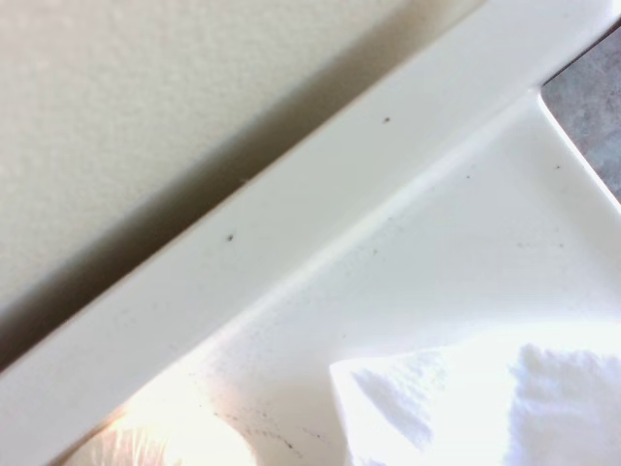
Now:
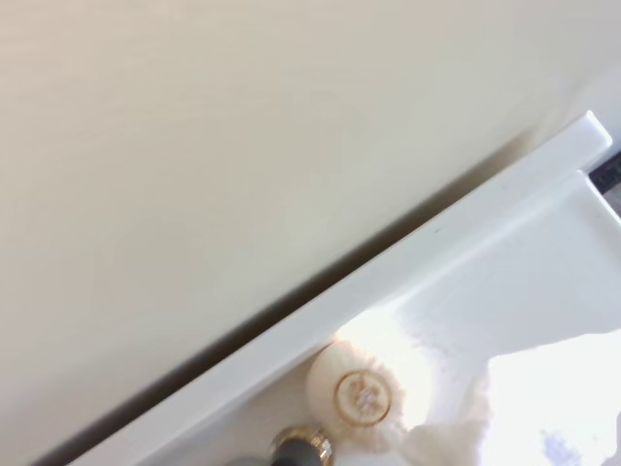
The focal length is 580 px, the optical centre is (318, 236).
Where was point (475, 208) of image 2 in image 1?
[322, 177]
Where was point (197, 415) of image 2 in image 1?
out of view
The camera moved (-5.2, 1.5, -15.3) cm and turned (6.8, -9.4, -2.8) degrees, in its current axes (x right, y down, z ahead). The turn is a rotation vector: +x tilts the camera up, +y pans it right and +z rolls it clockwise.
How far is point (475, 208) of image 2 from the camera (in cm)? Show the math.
In image 1: (322, 177)
Lens distortion: small
Without the rotation = (322, 177) rotated by (-6.8, 9.4, 2.8) degrees = (419, 248)
Shift in x = 419 - 475 = -56 px
Pixels from centre = 419 - 318 = 101 px
Depth = (focal length · move right - pixels from centre · move ahead) / shift = (580 · (-5.2) - 101 · (-15.3)) / (-56) = (-3016 - (-1545.3)) / (-56) = -1470.7 / (-56) = 26.3 cm
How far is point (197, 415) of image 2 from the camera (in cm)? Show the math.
In image 1: out of view, so can't triangulate
Estimated depth ≈ 26.6 cm
